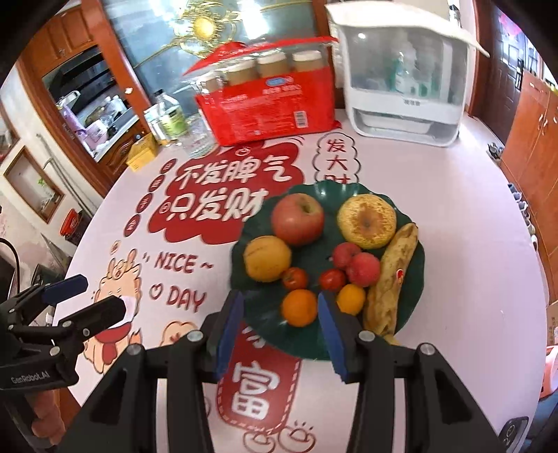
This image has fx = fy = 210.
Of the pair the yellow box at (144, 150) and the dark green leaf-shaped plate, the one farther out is the yellow box.
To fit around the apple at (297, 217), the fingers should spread 2.5 inches.
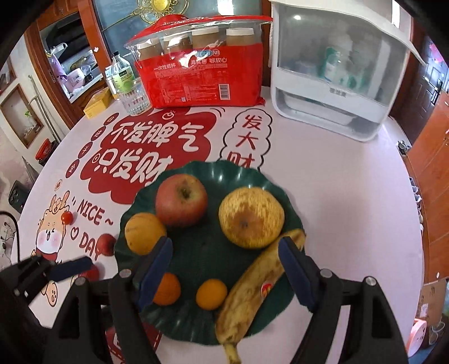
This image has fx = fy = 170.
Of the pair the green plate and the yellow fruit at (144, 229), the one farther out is the green plate.
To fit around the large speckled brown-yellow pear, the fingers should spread 2.6 inches.
